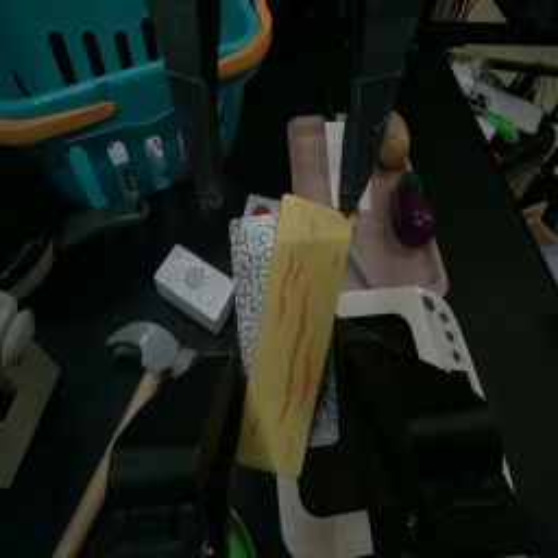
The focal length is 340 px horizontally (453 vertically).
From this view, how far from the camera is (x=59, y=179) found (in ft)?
1.002

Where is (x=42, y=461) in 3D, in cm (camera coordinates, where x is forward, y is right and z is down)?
(26.1, -18.3, 10.4)

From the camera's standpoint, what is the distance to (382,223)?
38.9cm

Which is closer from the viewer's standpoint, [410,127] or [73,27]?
[73,27]

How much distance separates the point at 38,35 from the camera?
13.78 inches

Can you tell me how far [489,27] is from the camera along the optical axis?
0.600m

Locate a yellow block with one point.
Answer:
(295, 328)

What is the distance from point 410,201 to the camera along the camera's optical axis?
0.368 meters

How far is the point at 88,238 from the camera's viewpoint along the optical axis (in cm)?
32.2

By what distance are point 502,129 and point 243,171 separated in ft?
2.113

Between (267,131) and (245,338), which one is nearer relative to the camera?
(245,338)

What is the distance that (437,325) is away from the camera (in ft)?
0.996

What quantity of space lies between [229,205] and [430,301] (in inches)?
8.69

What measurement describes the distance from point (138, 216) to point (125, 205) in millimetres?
17

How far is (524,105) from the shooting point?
79.6cm

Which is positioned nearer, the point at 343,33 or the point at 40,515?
the point at 40,515

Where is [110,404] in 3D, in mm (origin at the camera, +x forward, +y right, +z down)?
(282, -141, 77)
